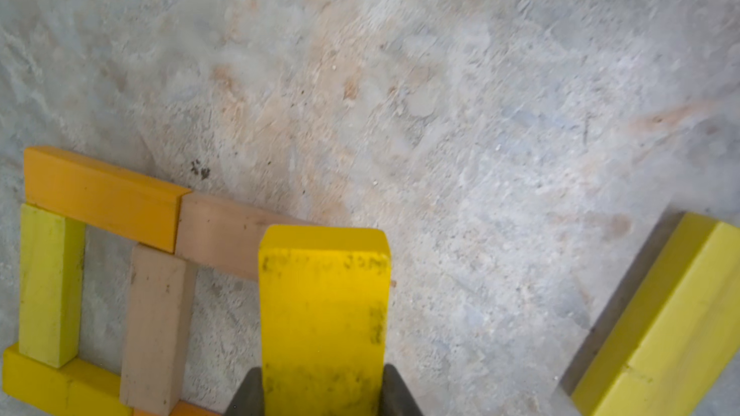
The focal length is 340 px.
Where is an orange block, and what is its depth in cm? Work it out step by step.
Position in the image: (81, 188)
Opposite edges: (91, 225), (111, 165)
Size in the image = √((111 - 91)² + (225 - 165)²) = 63 px
Actual size ≈ 3.1 cm
Distance = focal length · actual size / size in the image = 340 · 3.1 / 63 = 16.7 cm
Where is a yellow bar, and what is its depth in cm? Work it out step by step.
Position in the image: (51, 235)
Opposite edges: (47, 364), (53, 213)
Size in the image = √((53 - 47)² + (364 - 213)²) = 151 px
Actual size ≈ 8.5 cm
Distance = focal length · actual size / size in the image = 340 · 8.5 / 151 = 19.1 cm
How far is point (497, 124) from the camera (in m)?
0.14
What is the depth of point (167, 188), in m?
0.16
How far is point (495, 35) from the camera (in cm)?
13.7
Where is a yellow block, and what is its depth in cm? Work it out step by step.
Position in the image: (326, 268)
Opposite edges: (262, 349), (384, 349)
Size in the image = 384 - 262 = 122 px
Actual size ≈ 2.8 cm
Distance = focal length · actual size / size in the image = 340 · 2.8 / 122 = 7.8 cm
